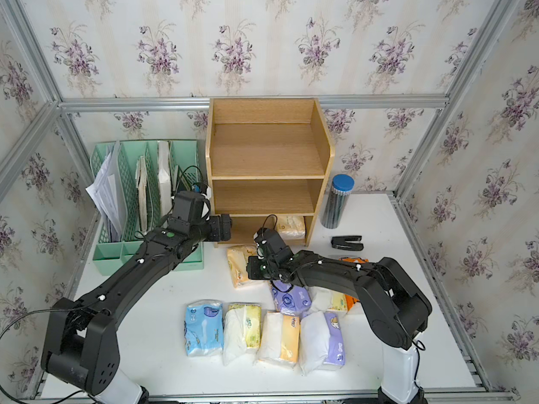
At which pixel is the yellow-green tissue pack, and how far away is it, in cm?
(241, 320), 84.8 cm
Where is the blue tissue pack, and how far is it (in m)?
(202, 315), 0.861 m
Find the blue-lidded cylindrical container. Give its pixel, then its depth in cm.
(342, 185), 99.0 cm
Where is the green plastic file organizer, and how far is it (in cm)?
(136, 183), 96.1 cm
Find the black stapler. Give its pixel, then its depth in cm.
(346, 242), 106.4 cm
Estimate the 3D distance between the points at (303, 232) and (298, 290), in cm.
21.5
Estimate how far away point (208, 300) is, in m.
0.91
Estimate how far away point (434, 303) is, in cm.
94.8
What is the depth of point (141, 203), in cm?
100.9
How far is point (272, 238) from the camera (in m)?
0.77
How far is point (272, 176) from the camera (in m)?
0.84
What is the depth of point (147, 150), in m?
1.00
